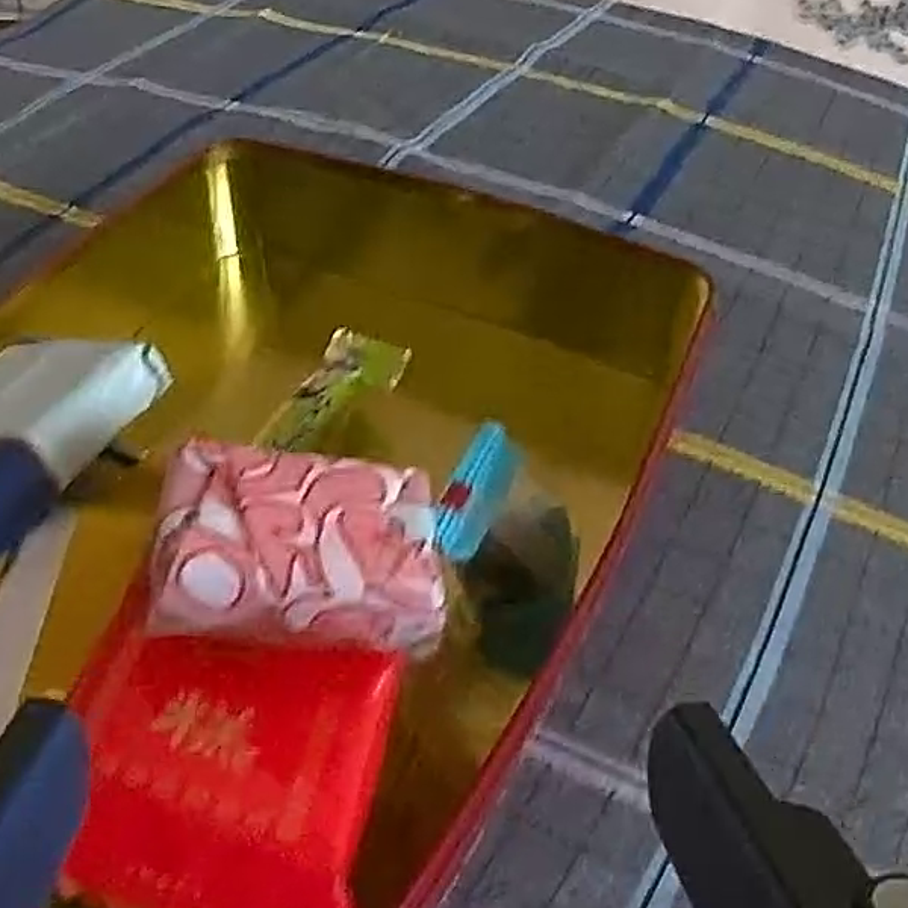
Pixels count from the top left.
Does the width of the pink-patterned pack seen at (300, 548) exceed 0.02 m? yes
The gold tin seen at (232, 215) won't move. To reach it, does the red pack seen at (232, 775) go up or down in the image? up
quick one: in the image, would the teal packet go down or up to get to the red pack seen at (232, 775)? down
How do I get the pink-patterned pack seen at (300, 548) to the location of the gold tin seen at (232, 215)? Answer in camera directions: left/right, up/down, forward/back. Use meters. left: 0.037 m, up: 0.101 m and forward: 0.171 m
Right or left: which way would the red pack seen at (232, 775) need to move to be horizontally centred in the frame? right
